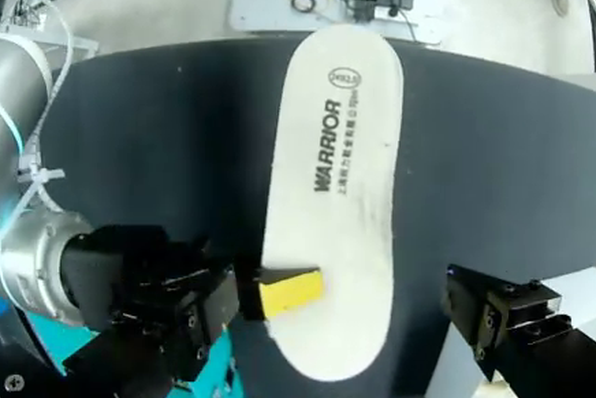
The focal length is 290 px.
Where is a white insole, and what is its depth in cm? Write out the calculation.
Position in the image: (338, 131)
Endpoints: (269, 200), (391, 205)
Apparent span = √((391 - 269)² + (205 - 200)²) = 122 px
True span ≈ 6.9 cm
Distance = focal length × true span / apparent span = 290 × 6.9 / 122 = 16.4 cm
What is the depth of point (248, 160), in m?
0.358
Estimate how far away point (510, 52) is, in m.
1.035
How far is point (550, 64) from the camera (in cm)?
104.7
